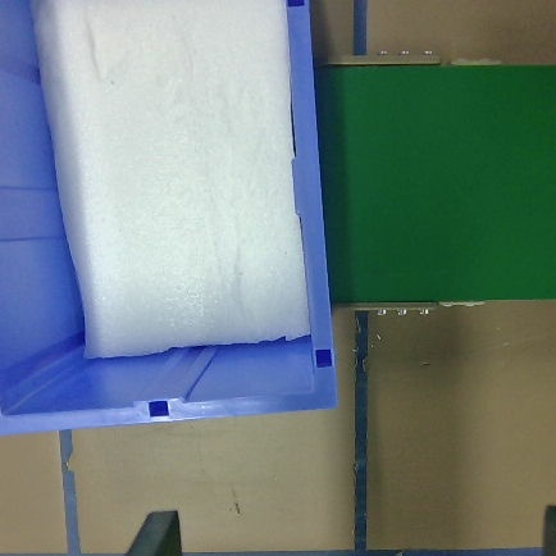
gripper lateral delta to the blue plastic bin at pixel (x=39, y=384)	Left: 18.4 cm.
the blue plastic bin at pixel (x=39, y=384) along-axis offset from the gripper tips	20.9 cm.
